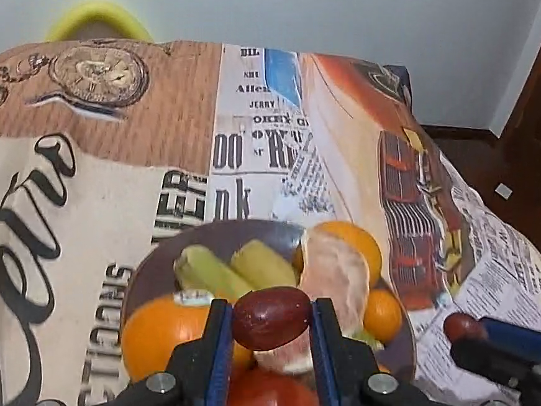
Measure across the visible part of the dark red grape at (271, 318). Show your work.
True size ≈ 1.9 cm
Opposite edges: (265, 289), (278, 347)
Apparent size = √((278 - 265)² + (347 - 289)²) = 59 px
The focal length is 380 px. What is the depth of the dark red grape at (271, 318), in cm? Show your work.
Depth = focal length · true size / apparent size = 380 · 1.9 / 59 = 12.2 cm
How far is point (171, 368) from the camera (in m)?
0.085
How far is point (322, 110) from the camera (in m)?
0.466
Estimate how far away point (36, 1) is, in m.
0.875
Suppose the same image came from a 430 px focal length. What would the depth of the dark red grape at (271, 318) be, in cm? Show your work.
Depth = focal length · true size / apparent size = 430 · 1.9 / 59 = 13.8 cm
